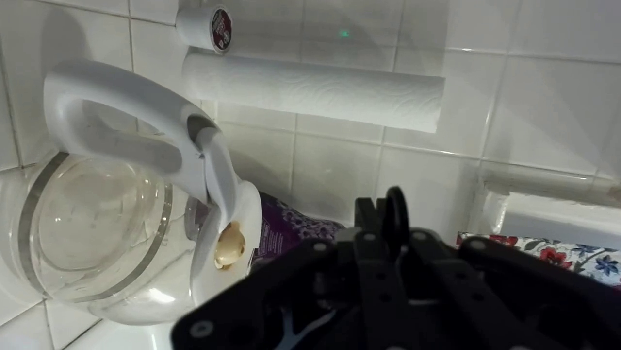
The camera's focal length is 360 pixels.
<question>Measure the point at pixel column 398, row 206 to the surface at column 132, row 185, straight line. (in centimeters)</question>
<answer>28.3 cm</answer>
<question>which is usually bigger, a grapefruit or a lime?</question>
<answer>a grapefruit is usually bigger than a lime.</answer>
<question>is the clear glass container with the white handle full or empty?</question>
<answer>it looks empty</answer>
<question>For this image, is the point at pixel column 398, row 206 less than 6.7 cm away from the camera? True or false?</question>
<answer>False</answer>
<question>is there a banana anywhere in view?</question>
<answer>no, there isn't</answer>
<question>Less than 6.7 cm between the lens and the surface at column 339, row 303? True or false?</question>
<answer>False</answer>
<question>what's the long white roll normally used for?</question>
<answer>wiping up spills</answer>
<question>Report the depth value at the surface at column 132, row 185. (in centimeters)</question>
<answer>34.0 cm</answer>
